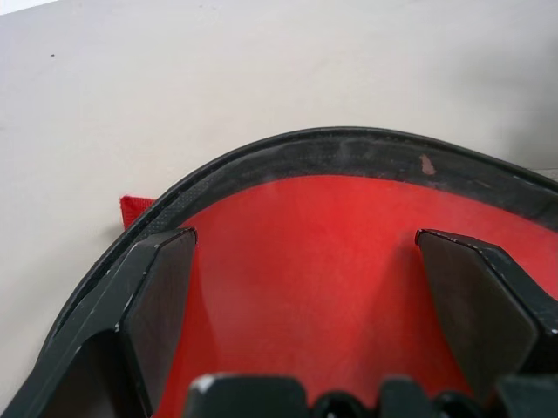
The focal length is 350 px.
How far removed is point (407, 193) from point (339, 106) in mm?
64

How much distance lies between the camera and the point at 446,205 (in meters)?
0.124

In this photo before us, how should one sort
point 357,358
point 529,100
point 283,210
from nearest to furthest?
point 357,358
point 283,210
point 529,100

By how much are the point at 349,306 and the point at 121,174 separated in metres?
0.101

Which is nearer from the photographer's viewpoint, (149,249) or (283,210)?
(149,249)

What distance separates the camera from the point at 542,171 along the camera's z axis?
14.8 cm

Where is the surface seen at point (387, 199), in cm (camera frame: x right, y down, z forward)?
(3.9, -0.4, 12.5)

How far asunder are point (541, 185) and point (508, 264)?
0.243 feet

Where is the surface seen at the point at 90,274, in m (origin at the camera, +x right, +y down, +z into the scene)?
(-0.053, 0.018, 0.096)

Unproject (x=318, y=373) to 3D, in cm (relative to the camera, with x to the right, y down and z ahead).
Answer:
(1.0, 4.2, 8.8)

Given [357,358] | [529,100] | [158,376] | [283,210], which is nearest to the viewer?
[158,376]

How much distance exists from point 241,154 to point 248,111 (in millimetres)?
47

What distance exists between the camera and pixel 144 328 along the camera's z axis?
2.46 inches

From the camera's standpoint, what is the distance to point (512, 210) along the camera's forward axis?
0.123 metres

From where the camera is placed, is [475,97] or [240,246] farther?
[475,97]

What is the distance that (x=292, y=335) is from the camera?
0.094 m

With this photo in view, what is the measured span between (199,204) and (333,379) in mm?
68

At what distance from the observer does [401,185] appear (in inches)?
5.11

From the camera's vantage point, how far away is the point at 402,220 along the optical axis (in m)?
0.119

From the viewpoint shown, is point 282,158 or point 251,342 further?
point 282,158

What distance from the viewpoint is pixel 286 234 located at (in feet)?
0.380

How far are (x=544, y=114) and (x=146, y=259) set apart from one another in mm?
192

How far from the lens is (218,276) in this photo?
4.08 inches
